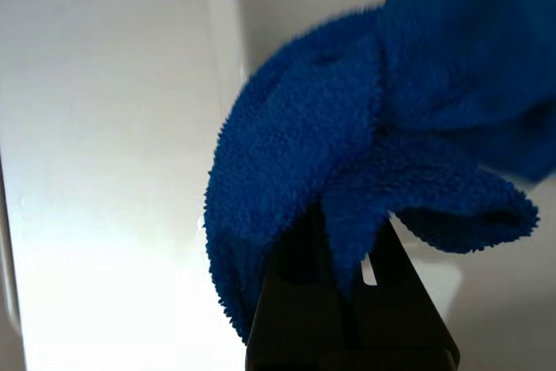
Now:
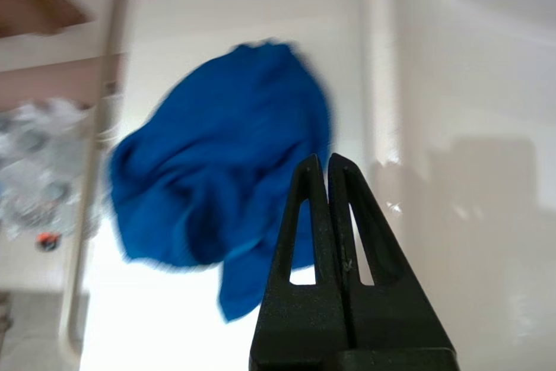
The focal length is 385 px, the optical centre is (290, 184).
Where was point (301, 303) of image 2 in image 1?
on the gripper
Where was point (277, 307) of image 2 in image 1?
on the gripper
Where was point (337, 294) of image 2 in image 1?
on the gripper
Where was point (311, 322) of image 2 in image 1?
on the gripper
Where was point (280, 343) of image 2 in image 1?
on the gripper
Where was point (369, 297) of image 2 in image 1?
on the gripper
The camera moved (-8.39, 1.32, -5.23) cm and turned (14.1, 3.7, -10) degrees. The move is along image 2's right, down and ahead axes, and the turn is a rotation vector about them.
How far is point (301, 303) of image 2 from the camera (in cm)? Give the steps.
Same point in image 1: it moves with the camera, so can't triangulate
Depth by eye ≈ 7.9 cm
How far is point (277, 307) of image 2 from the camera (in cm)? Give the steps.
Same point in image 1: it moves with the camera, so can't triangulate
Depth by eye ≈ 7.9 cm
